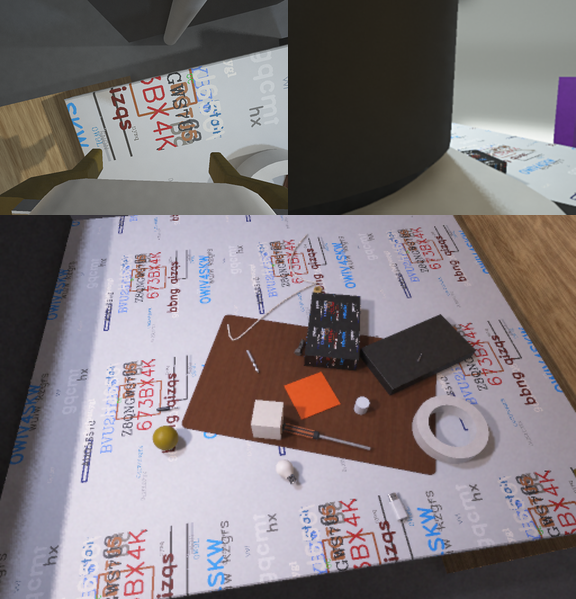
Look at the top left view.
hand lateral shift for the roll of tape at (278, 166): Right by 14.2 centimeters
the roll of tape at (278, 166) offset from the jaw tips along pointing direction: 7.2 centimeters
